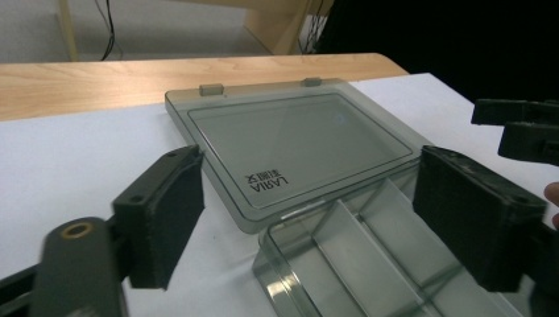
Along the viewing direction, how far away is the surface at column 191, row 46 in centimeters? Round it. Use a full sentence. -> From where the picture was taken, the surface at column 191, row 46 is about 172 cm away.
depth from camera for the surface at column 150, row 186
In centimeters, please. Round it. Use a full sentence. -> From the lens, the surface at column 150, row 186 is about 8 cm away.
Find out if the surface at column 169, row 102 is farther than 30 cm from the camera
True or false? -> False.
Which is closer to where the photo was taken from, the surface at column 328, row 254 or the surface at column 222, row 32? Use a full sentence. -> Between the surface at column 222, row 32 and the surface at column 328, row 254, the nearer to the camera turns out to be the surface at column 328, row 254.
